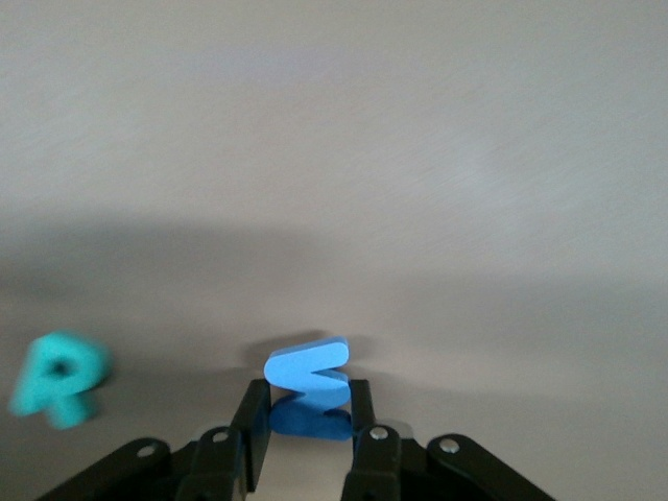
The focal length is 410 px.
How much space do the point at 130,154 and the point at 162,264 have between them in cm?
4.5

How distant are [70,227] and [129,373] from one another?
0.211 feet

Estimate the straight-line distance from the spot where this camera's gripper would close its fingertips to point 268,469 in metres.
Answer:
0.040

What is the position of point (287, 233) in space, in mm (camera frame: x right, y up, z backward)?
(-20, 8, -165)

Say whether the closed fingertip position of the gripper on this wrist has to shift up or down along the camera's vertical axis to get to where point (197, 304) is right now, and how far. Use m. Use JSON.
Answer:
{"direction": "up", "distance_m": 0.038}

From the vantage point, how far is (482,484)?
0.093 metres

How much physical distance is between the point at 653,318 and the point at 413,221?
115mm

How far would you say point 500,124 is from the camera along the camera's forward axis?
0.542ft

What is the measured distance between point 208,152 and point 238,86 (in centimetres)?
2.9

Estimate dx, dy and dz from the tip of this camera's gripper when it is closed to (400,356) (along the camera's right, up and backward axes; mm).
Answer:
(38, 16, -7)

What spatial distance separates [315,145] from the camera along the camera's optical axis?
6.40 inches

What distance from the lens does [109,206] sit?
0.529 feet

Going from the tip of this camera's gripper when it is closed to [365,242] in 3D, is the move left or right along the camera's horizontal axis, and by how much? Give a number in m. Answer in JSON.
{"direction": "right", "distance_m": 0.023}

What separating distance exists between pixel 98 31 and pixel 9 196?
0.074m

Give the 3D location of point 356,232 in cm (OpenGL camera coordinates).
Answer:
(0.8, 0.8, -16.6)

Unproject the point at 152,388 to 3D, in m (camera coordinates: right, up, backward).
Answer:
(-0.077, -0.057, -0.168)

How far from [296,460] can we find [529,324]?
0.116 metres

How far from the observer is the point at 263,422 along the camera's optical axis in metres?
0.141

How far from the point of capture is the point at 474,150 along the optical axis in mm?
166

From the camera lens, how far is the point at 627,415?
0.584ft

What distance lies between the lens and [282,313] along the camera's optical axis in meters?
0.168

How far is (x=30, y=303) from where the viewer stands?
0.163 meters
